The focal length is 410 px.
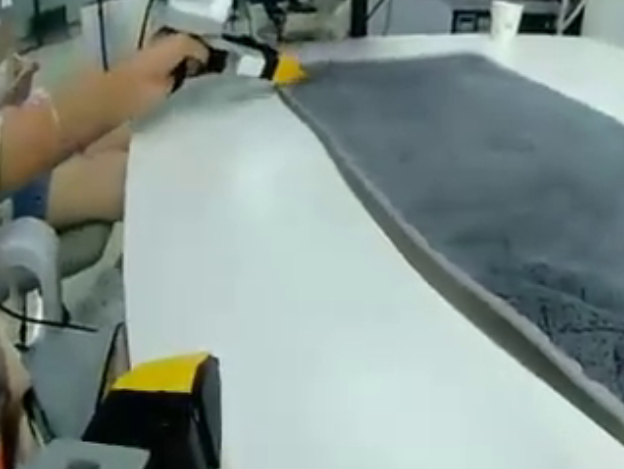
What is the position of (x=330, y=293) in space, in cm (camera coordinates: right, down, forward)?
(0.9, 3.0, 21.3)

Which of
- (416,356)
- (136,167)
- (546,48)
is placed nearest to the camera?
(416,356)

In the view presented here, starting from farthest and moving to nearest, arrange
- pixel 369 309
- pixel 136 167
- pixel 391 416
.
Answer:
pixel 136 167 > pixel 369 309 > pixel 391 416

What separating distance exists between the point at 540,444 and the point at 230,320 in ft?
0.488

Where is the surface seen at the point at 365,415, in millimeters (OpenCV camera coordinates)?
(18, 73, 155)

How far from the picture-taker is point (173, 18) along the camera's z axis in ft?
1.165

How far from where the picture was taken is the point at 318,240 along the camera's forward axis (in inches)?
9.72

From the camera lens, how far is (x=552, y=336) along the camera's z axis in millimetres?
165

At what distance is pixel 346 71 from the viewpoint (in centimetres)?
50.4

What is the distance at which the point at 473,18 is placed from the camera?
2.066 m

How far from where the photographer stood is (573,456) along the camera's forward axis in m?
0.122

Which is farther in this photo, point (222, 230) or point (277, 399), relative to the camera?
point (222, 230)

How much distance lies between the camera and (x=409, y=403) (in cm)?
15.7

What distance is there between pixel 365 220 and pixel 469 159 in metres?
0.109

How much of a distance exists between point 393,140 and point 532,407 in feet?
0.814

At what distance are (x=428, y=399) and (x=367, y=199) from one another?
0.153 m

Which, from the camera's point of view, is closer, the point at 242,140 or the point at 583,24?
the point at 242,140

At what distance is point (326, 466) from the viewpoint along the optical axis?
0.139 m

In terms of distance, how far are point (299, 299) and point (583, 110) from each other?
401 mm

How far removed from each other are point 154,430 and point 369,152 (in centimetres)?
27.9

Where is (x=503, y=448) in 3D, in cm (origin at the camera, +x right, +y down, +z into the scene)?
(6.7, 8.6, 13.3)

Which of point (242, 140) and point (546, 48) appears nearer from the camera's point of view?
point (242, 140)

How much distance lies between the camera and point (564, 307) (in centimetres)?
17.7
